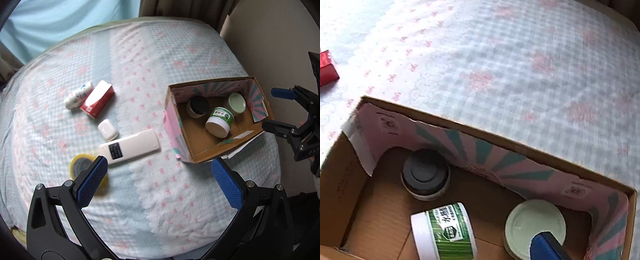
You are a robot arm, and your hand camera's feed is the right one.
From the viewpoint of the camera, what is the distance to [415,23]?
1.538 feet

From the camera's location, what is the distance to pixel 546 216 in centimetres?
27.1

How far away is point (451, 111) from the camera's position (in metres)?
0.375

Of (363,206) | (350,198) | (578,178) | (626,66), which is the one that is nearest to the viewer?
(578,178)

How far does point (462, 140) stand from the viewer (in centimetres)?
26.9

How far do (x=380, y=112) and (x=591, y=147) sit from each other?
300mm

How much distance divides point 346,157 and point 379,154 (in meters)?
0.064

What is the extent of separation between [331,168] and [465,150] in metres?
0.145

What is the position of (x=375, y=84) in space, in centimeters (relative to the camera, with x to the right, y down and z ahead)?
(-16.5, -7.8, 39.2)

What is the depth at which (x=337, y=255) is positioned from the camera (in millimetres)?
216

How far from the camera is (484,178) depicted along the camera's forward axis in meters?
0.325

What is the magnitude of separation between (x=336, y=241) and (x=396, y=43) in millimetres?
350

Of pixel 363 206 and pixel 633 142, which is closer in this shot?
pixel 363 206

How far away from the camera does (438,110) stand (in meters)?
0.375

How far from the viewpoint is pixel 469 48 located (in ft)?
1.446

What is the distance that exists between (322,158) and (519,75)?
334 mm

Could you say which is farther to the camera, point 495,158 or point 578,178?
point 495,158

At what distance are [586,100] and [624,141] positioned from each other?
9.4cm

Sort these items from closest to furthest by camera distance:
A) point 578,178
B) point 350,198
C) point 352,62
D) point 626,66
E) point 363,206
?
point 578,178 → point 350,198 → point 363,206 → point 352,62 → point 626,66

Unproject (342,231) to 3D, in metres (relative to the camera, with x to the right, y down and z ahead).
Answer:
(-0.160, 0.121, 0.259)

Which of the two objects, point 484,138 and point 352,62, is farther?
point 352,62

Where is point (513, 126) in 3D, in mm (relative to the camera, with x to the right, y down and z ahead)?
(48, -6, 373)

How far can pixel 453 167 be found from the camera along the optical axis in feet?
1.078
